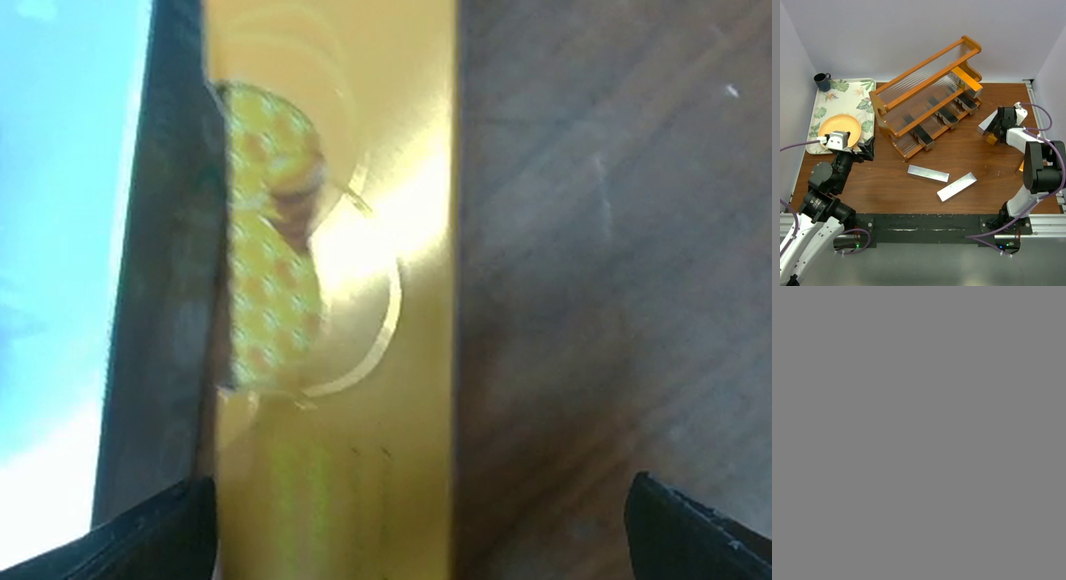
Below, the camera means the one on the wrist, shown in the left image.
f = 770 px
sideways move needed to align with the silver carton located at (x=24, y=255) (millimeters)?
Left 68 millimeters.
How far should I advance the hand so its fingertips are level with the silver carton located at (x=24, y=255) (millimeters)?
21 millimeters.
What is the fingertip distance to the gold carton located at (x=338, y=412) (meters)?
0.033 meters.
